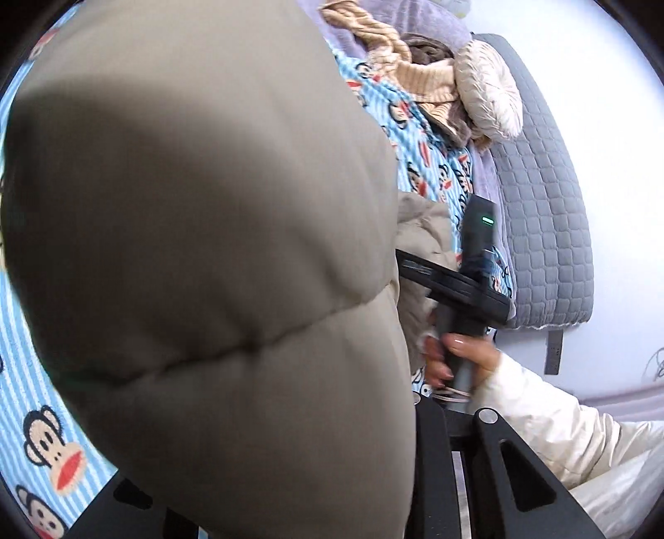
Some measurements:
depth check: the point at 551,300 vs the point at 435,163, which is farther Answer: the point at 551,300
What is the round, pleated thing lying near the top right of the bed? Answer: A round cream cushion
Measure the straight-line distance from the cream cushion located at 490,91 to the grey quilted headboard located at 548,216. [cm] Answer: 60.9 centimeters
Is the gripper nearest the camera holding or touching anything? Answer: Yes, it seems to have hold of a big, puffy, taupe piece of padded fabric.
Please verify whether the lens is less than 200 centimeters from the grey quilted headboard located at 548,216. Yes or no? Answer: yes
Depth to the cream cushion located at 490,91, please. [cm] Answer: 46.6 centimeters
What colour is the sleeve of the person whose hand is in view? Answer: The sleeve is white or cream.
